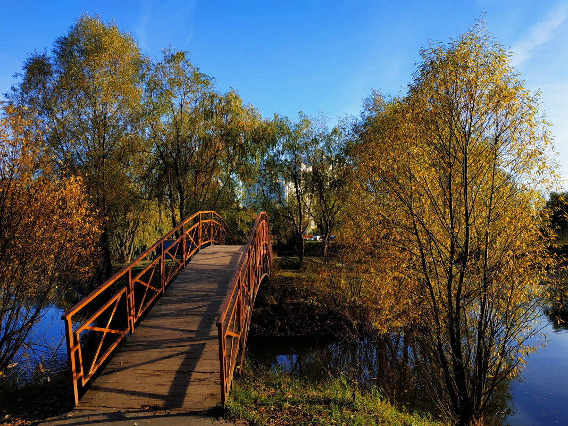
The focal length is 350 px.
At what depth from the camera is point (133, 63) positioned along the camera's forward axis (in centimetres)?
1464

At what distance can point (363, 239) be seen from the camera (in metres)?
8.23

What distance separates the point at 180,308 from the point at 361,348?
7.19 metres

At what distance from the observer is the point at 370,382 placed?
8.76 metres

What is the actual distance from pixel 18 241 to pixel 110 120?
9.15 metres

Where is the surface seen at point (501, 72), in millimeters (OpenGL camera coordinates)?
(3712, 2399, -5930)

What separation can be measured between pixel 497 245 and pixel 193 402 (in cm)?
550

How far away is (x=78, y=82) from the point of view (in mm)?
12992

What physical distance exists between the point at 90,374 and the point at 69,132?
473 inches

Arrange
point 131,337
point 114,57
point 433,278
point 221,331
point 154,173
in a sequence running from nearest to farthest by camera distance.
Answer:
1. point 221,331
2. point 131,337
3. point 433,278
4. point 114,57
5. point 154,173

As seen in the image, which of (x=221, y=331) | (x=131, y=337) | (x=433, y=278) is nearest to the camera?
(x=221, y=331)

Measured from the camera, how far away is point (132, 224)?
18.8 meters

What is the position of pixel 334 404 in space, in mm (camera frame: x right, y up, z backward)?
(646, -2461, -4461)

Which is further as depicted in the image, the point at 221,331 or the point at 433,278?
the point at 433,278

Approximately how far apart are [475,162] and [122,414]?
22.0 ft

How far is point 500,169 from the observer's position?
6246 mm

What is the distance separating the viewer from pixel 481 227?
6.44 meters

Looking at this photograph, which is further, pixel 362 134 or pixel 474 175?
pixel 362 134

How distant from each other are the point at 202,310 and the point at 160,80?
40.4 ft

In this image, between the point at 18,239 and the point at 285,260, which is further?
the point at 285,260

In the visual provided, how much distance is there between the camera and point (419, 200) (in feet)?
22.9

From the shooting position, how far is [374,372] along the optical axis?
941cm

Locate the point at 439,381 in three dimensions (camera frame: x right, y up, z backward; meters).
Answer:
(3.42, -3.71, -7.67)
